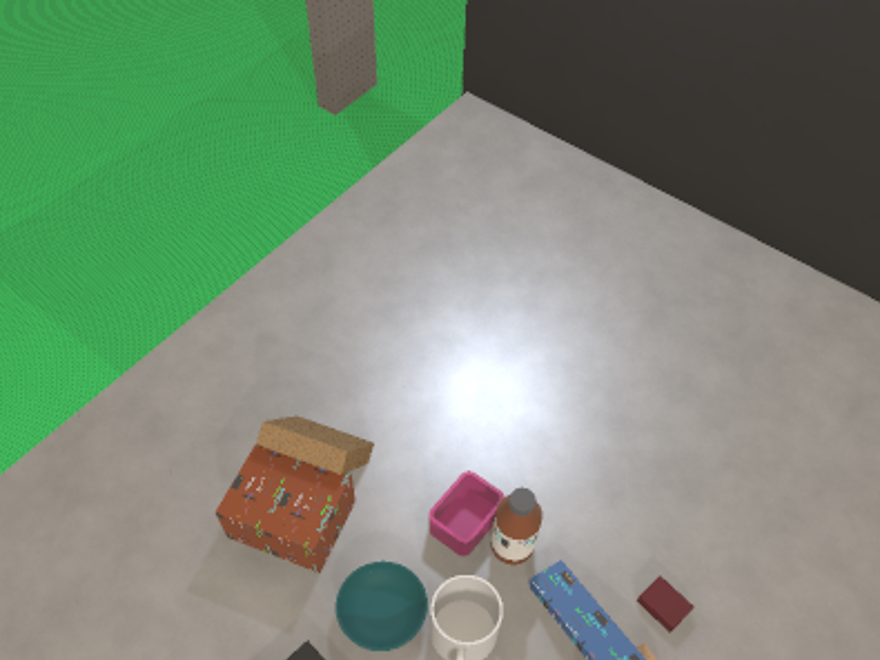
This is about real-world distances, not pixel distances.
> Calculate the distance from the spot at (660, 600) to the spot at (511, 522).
21.2 centimeters
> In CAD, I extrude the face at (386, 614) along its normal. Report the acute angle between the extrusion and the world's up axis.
0 degrees
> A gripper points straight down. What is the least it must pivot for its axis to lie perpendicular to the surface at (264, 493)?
0 degrees
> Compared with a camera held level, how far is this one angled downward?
52 degrees
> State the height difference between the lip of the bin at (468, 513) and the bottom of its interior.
3.8 centimeters
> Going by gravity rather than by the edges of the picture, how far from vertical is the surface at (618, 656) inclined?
78 degrees
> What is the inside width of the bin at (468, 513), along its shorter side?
5.5 centimeters
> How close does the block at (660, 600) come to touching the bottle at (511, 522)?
13.8 centimeters
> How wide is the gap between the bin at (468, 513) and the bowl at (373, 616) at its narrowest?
6.2 centimeters
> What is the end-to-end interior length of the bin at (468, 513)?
7.7 centimeters
